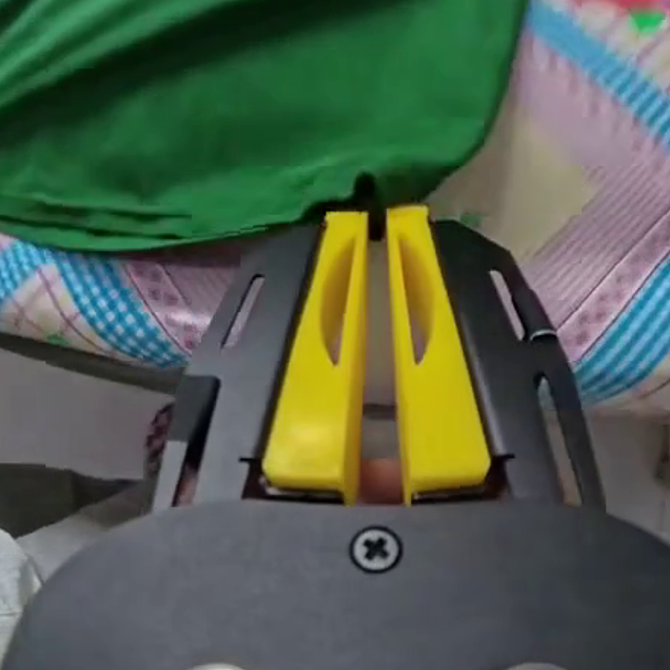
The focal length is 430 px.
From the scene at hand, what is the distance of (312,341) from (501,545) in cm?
5.0

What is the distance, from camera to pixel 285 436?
0.073 metres

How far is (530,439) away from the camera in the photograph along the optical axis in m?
0.066

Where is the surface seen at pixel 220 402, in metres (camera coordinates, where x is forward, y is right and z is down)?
(0.077, -0.021, 0.013)

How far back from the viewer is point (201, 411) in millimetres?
77

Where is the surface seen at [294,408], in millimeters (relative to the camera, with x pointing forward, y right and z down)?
(76, -7, 13)

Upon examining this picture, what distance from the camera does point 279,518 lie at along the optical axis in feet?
0.187

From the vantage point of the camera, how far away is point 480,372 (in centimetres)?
7.6

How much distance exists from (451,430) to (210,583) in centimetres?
4.3

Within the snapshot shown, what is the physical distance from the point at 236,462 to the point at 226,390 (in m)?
0.014

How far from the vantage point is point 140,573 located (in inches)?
2.07

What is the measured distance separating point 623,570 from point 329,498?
4.4 centimetres

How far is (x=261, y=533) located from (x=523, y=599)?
34mm

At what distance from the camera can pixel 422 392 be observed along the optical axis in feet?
0.248

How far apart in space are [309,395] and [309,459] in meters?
0.012

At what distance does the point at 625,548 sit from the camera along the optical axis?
47 millimetres

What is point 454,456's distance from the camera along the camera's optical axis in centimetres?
6.7

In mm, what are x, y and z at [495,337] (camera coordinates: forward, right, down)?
(81, 31, 1)
